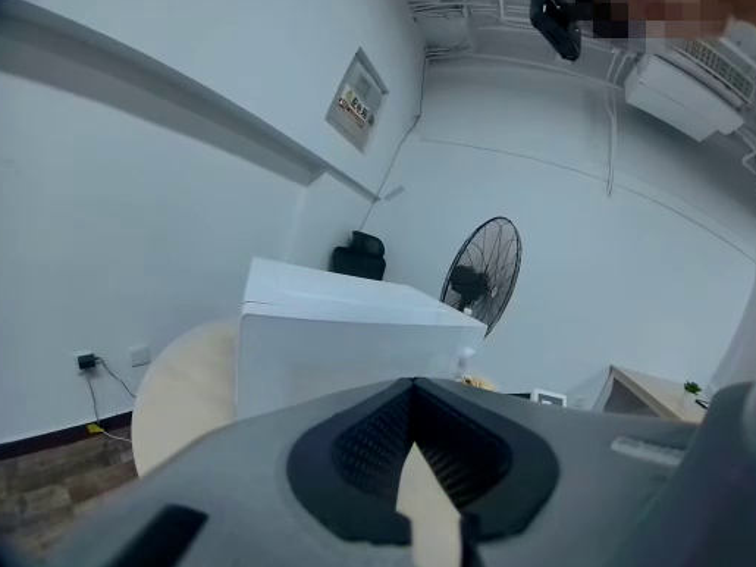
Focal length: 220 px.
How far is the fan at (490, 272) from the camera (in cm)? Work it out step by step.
Actual size ≈ 36.7 cm
Edges: (456, 256), (514, 284)
Size in pixels = √((514 − 456)² + (284 − 256)²) = 64 px
Distance from the camera = focal length × actual size / size in pixels = 220 × 36.7 / 64 = 126.2 cm
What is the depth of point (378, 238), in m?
1.771
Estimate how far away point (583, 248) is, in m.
1.399
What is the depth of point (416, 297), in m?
0.537
